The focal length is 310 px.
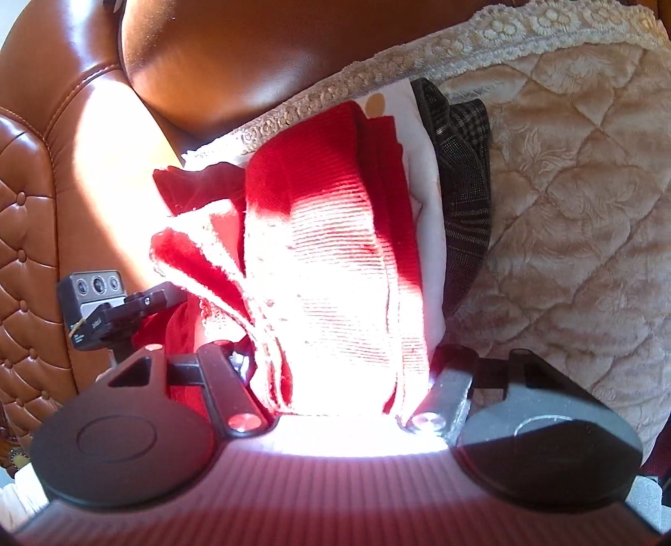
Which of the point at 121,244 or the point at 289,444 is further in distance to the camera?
the point at 121,244

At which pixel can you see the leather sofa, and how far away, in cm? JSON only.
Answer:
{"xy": [84, 147], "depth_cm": 26.6}

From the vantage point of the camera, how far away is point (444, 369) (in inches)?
3.11

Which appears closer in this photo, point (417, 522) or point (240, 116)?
point (417, 522)

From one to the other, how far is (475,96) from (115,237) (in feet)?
1.248

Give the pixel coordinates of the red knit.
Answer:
(327, 252)

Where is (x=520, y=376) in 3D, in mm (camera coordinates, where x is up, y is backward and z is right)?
(-31, -68, 48)

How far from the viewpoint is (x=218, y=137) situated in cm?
28.3

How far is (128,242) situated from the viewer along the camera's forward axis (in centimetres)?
30.9

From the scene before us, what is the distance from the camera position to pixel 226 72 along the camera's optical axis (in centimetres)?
20.8

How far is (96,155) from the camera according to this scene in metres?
0.275

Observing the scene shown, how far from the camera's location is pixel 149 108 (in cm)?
28.9

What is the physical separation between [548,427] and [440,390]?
0.029 meters

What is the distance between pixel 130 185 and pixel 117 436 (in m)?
0.344

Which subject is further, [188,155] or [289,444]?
[188,155]

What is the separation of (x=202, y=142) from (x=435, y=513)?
0.359m

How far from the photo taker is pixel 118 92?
0.875ft

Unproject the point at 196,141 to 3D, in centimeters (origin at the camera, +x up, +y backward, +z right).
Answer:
(13.2, -30.7, -15.8)

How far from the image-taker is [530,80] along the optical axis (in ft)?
0.356
